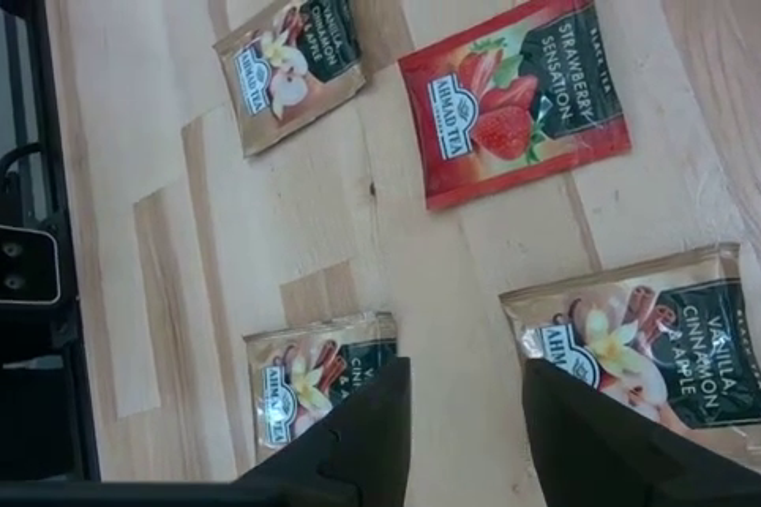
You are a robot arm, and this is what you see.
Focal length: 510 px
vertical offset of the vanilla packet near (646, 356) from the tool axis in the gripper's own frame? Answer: It's 2.1 cm down.
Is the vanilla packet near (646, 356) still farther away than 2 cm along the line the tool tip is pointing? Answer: Yes.
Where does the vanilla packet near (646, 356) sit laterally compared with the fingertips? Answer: 6.1 cm to the right, approximately.
